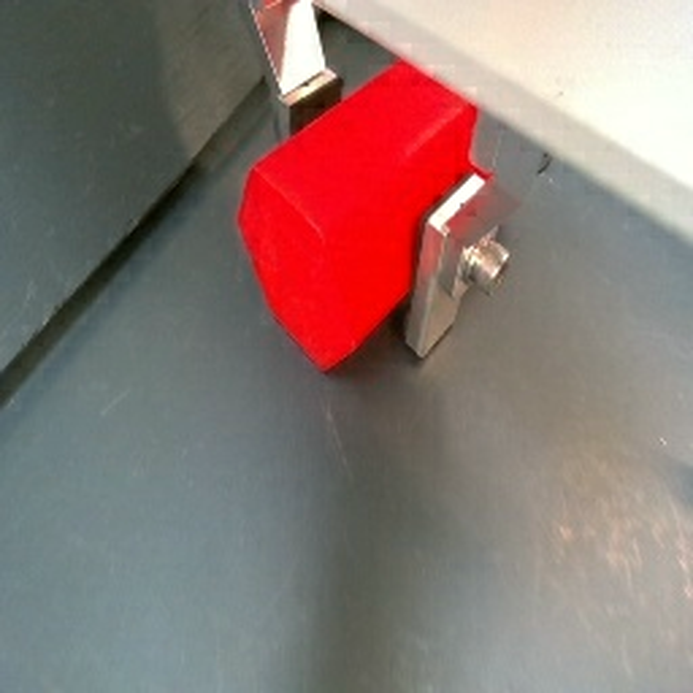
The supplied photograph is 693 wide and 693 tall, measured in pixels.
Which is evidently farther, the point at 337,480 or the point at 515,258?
the point at 515,258

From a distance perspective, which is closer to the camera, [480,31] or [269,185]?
[480,31]

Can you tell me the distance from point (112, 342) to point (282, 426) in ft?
0.20

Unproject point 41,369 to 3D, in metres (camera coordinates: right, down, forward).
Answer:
(-0.095, 0.005, 0.134)

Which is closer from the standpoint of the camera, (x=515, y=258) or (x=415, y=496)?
(x=415, y=496)

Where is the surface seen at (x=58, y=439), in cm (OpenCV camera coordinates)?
(-8.3, 2.0, 12.4)

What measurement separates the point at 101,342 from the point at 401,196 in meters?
0.10

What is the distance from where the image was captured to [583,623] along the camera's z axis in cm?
10.4

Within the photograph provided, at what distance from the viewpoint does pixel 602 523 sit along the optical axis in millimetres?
115

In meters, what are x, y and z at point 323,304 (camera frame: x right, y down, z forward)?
(-0.004, -0.009, 0.120)

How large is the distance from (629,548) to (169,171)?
17.6 cm

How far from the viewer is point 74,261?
138 millimetres

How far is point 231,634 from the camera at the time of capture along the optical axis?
4.02 inches

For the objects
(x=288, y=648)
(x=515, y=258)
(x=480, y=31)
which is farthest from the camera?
(x=515, y=258)

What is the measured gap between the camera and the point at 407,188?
119mm

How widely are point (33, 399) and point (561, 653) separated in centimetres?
15.7

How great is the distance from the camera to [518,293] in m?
0.15

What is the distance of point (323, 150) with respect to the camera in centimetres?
12.0

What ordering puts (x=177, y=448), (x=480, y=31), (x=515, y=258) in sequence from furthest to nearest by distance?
(x=515, y=258) > (x=177, y=448) > (x=480, y=31)

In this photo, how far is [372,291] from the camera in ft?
0.40

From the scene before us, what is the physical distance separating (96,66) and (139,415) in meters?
0.09

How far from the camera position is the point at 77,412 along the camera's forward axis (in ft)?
0.42

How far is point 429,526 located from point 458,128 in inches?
3.52
